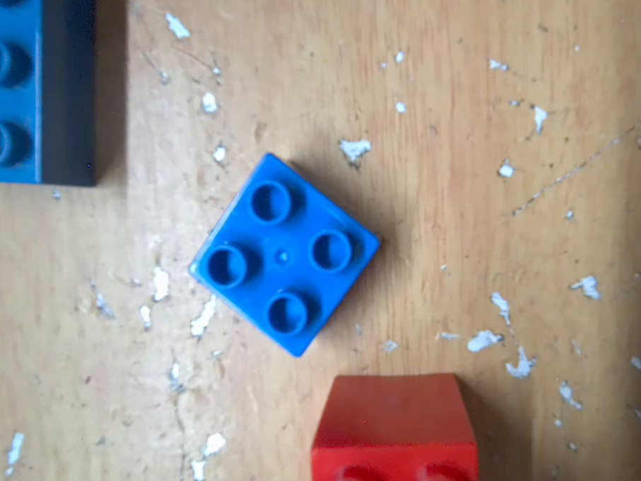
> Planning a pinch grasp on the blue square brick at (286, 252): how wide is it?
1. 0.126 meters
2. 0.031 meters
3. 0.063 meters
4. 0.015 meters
2
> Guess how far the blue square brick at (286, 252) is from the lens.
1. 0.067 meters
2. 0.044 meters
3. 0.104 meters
3
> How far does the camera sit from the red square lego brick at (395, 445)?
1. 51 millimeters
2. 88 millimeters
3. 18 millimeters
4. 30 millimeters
2
